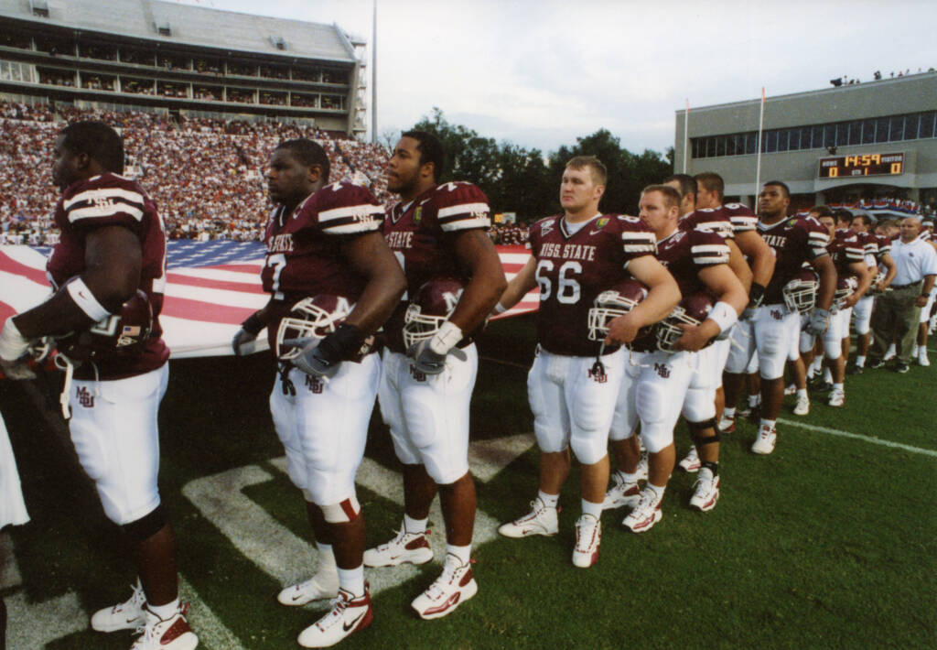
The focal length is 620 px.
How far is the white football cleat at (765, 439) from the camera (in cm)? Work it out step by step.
Endpoints: (763, 424), (763, 455)
Actual size ≈ 21.8 cm
Apparent size = 455 − 424 = 31 px
Depth = focal length × actual size / apparent size = 620 × 21.8 / 31 = 436.0 cm
